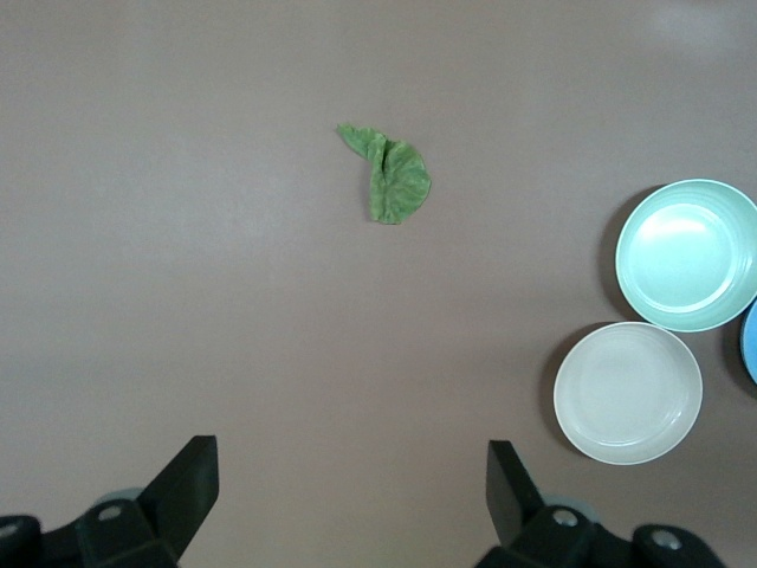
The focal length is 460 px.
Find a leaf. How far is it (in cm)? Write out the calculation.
Pixel: (400, 182)
Edge pixels: (373, 129), (408, 216)
Size in pixels = sqrt((408 - 373)^2 + (216 - 129)^2) = 94 px
Physical size ≈ 12.1 cm
Depth = focal length * physical size / size in pixels = 460 * 12.1 / 94 = 59.2 cm
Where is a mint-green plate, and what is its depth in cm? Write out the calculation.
Pixel: (687, 243)
Edge pixels: (686, 180), (686, 331)
Size in pixels = 331 - 180 = 151 px
Physical size ≈ 19.7 cm
Depth = focal length * physical size / size in pixels = 460 * 19.7 / 151 = 60.0 cm
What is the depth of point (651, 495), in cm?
64.5
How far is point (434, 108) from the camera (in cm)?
60.0
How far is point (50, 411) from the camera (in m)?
0.649
